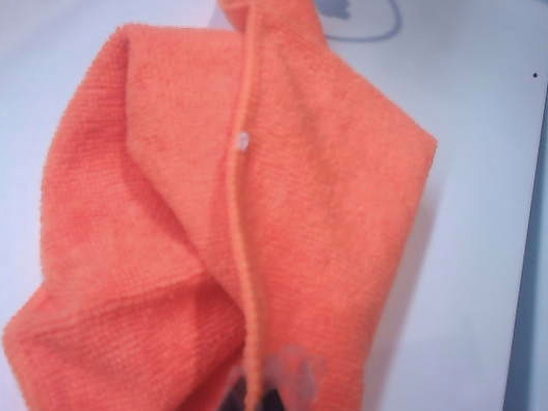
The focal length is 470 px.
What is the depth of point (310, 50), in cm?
16.9
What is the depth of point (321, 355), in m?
0.135
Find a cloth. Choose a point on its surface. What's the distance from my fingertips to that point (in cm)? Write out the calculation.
Where the fingertips would meet: at (252, 398), depth ≈ 9.5 cm
Cloth: at (233, 181), depth ≈ 13.7 cm
Forward = object depth − fingertip depth = 13.7 − 9.5 = 4.2 cm
Right of the fingertips ≈ -1.0 cm
Down from the fingertips ≈ -4.6 cm
Total distance = √(forward² + right² + down²) = √(4.2² + (-1.0)² + (-4.6)²) = 6.3 cm
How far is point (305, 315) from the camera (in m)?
0.136
